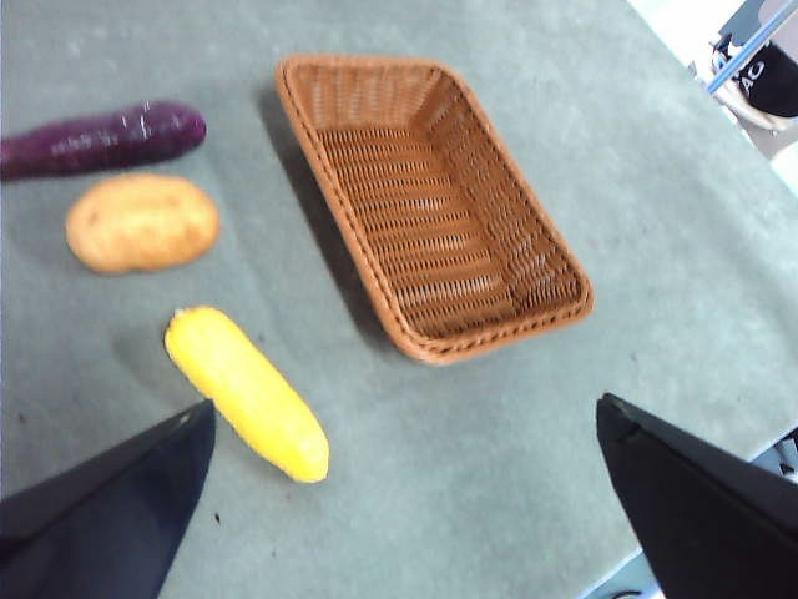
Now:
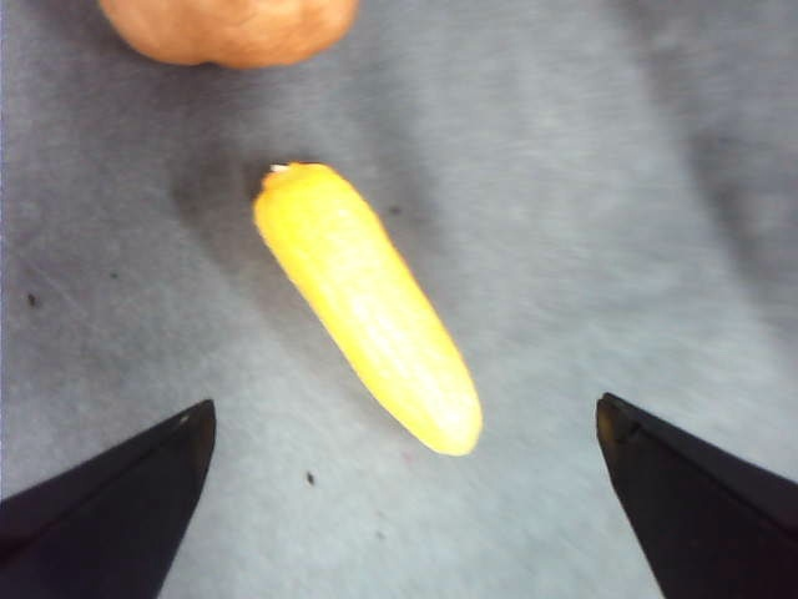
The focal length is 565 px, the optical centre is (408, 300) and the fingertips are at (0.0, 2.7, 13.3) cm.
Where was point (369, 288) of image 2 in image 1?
[240, 368]
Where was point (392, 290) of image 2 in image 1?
[255, 368]
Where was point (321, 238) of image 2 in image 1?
[206, 343]
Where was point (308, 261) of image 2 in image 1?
[200, 358]
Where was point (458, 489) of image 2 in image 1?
[329, 514]
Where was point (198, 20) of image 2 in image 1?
[126, 242]
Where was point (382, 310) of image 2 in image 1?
[250, 380]
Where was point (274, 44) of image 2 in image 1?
[172, 251]
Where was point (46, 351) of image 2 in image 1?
[31, 449]
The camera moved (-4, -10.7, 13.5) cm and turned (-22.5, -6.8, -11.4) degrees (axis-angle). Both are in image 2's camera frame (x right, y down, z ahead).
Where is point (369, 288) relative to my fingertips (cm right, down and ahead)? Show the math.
Same point in image 1: (240, 368)
Lens distortion: small
With the camera's turn undone = (240, 368) rotated by (22.5, 6.8, 11.4) degrees = (318, 115)
Disparity in y = 115 − 288 = -173 px
Pixels from centre = 115 − 300 = -185 px
Depth = (focal length × move down − pixels from centre × move ahead) / disparity = (565 × (-10.7) − (-185) × 13.5) / (-173) = (-6045.5 − (-2497.5)) / (-173) = -3548 / (-173) = 20.5 cm
Right of the camera = (x − centre x) × depth / focal length = (369 − 408) × 20.5 / 565 = -1.4 cm
Down from the camera = (y − centre y) × depth / focal length = (288 − 300) × 20.5 / 565 = -0.4 cm
Offset = (right, down, depth) − fingertips = (-1.4, -0.4, 20.5) − (0.0, 2.7, 13.3) = (-1.4, -3.1, 7.2) cm
Would the fingertips close on that exact spot? no
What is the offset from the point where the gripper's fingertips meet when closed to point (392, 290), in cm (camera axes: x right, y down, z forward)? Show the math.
Same point in image 1: (255, 368)
Lens distortion: small
With the camera's turn undone = (255, 368) rotated by (22.5, 6.8, 11.4) degrees = (333, 118)
Disparity in y = 118 − 290 = -172 px
Pixels from centre = 118 − 300 = -182 px
Depth = (focal length × move down − pixels from centre × move ahead) / disparity = (565 × (-10.7) − (-182) × 13.5) / (-172) = (-6045.5 − (-2457)) / (-172) = -3588.5 / (-172) = 20.9 cm
Right of the camera = (x − centre x) × depth / focal length = (392 − 408) × 20.9 / 565 = -0.6 cm
Down from the camera = (y − centre y) × depth / focal length = (290 − 300) × 20.9 / 565 = -0.4 cm
Offset = (right, down, depth) − fingertips = (-0.6, -0.4, 20.9) − (0.0, 2.7, 13.3) = (-0.6, -3.1, 7.6) cm
Would the fingertips close on that exact spot? no
